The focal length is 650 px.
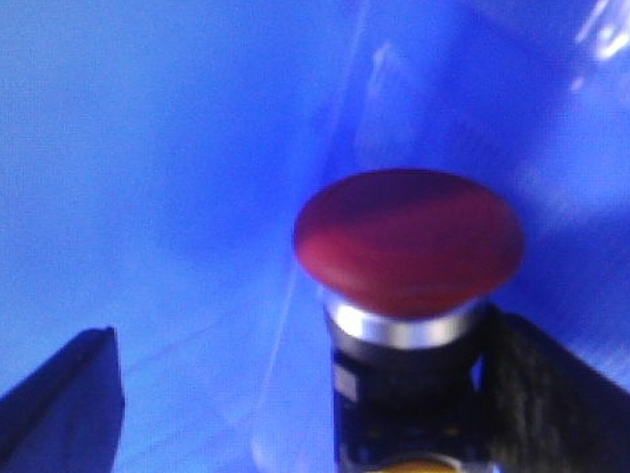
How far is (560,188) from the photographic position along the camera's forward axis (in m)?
0.12

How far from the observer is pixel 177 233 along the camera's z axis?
0.14 m

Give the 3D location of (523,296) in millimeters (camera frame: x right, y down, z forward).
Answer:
(43, 12, 138)

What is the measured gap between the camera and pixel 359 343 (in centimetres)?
10.7

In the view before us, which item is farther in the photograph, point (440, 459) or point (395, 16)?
point (395, 16)

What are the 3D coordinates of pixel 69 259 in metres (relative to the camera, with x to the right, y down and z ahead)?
(-0.049, 0.005, 0.129)

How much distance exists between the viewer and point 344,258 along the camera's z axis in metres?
0.10

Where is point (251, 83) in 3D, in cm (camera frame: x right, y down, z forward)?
(-1.2, -3.0, 12.4)

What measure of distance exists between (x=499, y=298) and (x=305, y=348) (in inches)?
3.53

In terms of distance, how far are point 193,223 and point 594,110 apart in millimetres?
84

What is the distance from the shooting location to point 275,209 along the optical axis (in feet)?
0.54

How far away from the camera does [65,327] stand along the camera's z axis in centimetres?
14.4

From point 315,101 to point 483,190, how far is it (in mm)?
45

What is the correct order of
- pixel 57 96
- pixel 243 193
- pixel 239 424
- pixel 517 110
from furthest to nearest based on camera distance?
1. pixel 239 424
2. pixel 243 193
3. pixel 517 110
4. pixel 57 96

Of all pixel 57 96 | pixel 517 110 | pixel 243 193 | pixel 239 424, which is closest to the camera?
pixel 57 96

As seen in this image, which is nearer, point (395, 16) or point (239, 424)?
point (395, 16)

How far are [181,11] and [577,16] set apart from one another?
0.06 metres

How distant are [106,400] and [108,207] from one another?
0.04m

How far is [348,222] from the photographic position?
4.30 inches

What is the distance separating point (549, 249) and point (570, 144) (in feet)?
0.07

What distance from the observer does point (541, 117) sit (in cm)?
11.8

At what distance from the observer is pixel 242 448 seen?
28.5 cm
